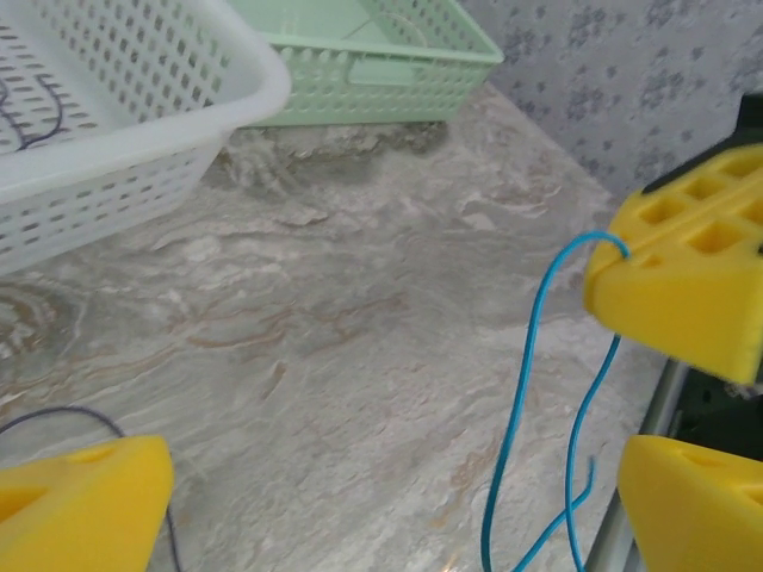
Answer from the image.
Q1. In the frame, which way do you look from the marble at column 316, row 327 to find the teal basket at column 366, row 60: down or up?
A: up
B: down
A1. A: up

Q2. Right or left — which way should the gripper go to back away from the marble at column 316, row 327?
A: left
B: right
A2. B: right

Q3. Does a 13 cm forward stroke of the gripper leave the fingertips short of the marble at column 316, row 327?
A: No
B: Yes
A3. B: Yes

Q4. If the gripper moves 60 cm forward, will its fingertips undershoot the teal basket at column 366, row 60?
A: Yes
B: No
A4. B: No

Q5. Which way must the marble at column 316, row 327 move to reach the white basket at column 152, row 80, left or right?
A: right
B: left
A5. B: left

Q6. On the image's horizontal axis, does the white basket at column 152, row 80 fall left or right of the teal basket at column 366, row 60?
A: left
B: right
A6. A: left

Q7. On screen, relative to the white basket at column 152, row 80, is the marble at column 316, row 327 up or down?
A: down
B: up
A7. A: down

